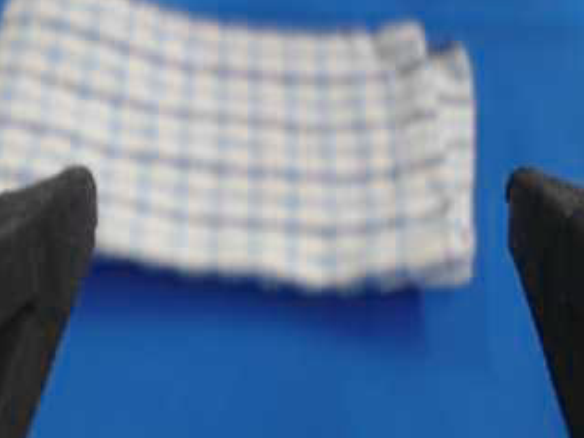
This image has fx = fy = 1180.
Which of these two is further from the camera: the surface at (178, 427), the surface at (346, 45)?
The surface at (346, 45).
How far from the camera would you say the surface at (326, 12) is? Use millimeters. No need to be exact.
516 mm.
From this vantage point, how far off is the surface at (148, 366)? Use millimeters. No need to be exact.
379 mm.
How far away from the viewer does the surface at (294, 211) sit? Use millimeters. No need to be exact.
424 mm.
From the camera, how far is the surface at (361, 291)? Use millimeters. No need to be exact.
400 mm.
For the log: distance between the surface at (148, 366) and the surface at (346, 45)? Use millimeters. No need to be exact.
174 mm.
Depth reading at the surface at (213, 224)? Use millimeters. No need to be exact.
414 mm.
